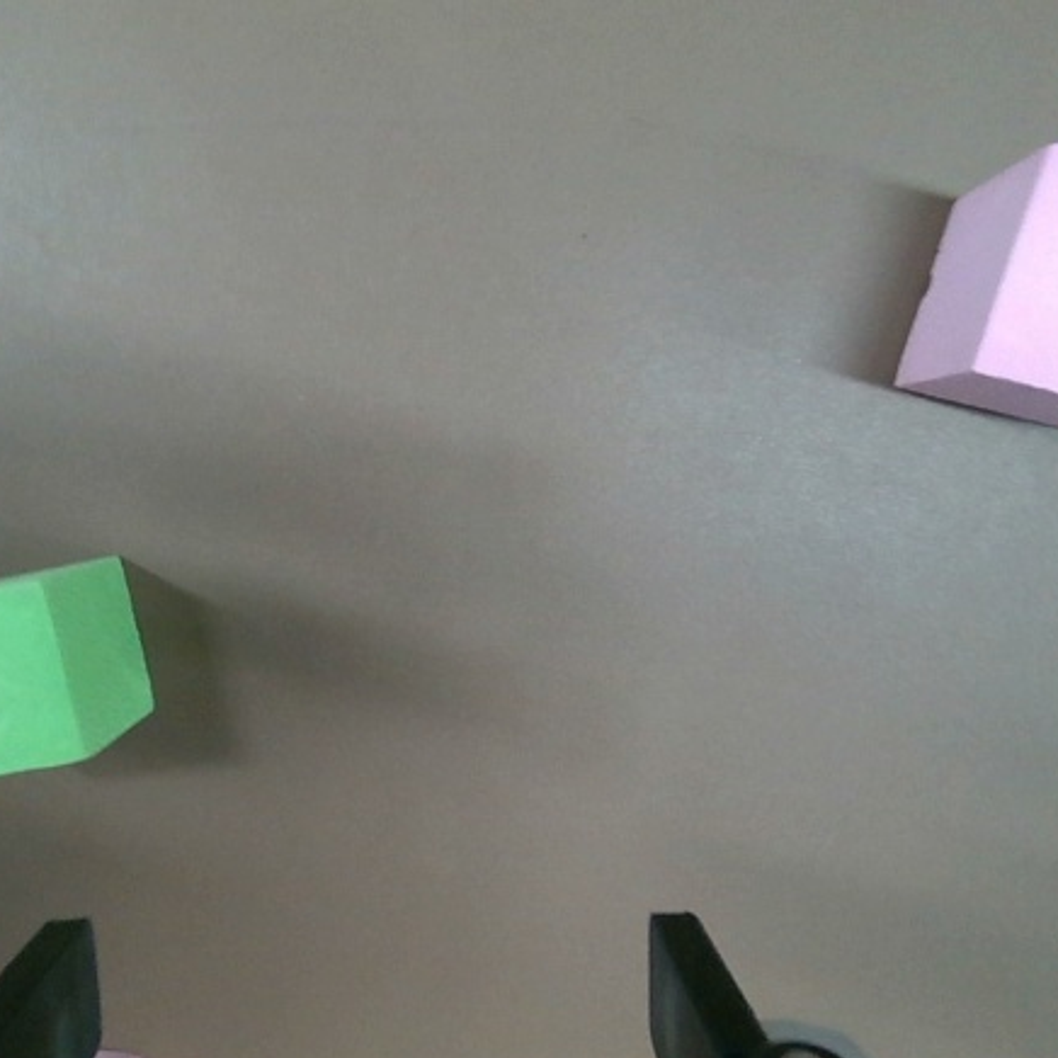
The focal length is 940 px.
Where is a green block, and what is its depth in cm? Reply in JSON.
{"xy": [23, 668], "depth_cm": 29.5}
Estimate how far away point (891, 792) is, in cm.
33.0
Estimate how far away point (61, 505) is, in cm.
34.8
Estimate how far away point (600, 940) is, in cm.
35.1
